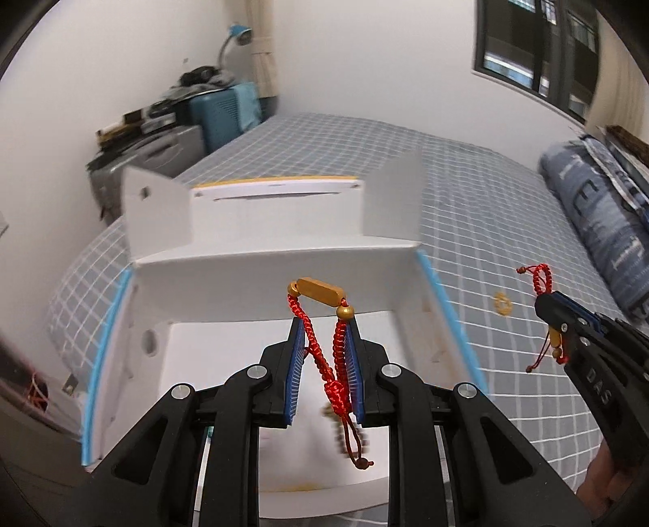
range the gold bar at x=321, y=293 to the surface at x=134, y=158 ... 32.3 inches.
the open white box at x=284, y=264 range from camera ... 10.1 inches.
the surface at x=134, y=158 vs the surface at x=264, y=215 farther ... The surface at x=134, y=158.
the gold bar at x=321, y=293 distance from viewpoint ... 4.7 inches.
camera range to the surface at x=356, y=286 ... 11.7 inches.
